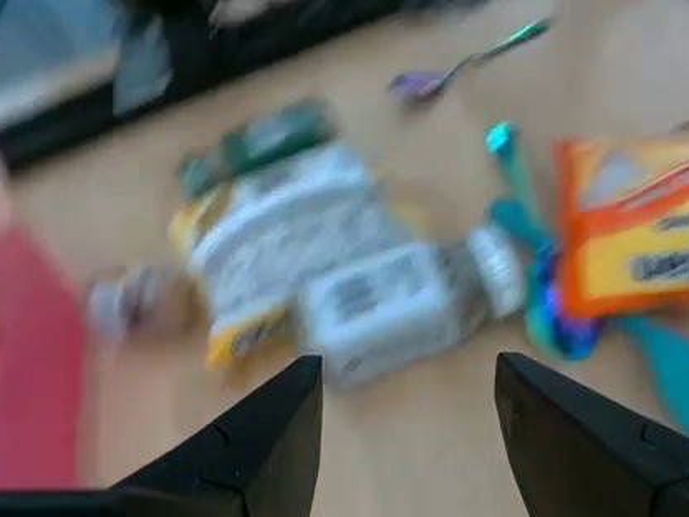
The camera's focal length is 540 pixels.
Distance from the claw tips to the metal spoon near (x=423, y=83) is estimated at 336 mm.
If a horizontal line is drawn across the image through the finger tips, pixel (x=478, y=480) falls below it.
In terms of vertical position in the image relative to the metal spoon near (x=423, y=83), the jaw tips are further down.
